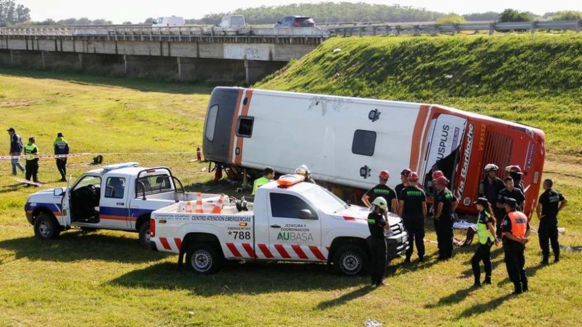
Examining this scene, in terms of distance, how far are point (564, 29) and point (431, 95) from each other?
8729 millimetres

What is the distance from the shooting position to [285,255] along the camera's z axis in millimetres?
12453

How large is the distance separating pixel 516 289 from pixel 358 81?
87.5ft

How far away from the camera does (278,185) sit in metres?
12.8

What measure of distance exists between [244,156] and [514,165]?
303 inches

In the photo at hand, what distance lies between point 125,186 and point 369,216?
5.80 m

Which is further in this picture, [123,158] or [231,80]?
[231,80]

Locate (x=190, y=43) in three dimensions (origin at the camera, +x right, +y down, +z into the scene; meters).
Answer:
(-8.31, -9.93, 61.03)

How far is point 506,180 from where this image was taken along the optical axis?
12.7 meters

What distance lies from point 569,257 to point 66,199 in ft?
33.2

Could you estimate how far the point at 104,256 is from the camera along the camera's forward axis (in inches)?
572

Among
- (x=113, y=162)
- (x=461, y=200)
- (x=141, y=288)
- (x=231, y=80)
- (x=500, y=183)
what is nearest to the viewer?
(x=141, y=288)

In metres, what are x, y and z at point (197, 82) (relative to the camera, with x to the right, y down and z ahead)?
(-7.51, -6.52, 59.38)

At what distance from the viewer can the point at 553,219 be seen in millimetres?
12844

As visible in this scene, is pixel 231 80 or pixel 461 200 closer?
pixel 461 200

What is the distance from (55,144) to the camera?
921 inches

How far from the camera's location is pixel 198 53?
198ft

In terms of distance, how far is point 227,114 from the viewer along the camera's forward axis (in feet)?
69.7

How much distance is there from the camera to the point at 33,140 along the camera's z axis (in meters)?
22.5

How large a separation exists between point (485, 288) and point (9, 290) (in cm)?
756

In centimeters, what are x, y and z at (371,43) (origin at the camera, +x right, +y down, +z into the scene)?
(453, -674, 4144)

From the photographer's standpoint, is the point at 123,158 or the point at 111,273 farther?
the point at 123,158

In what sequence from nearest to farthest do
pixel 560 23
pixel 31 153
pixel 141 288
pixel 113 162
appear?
pixel 141 288 → pixel 31 153 → pixel 113 162 → pixel 560 23
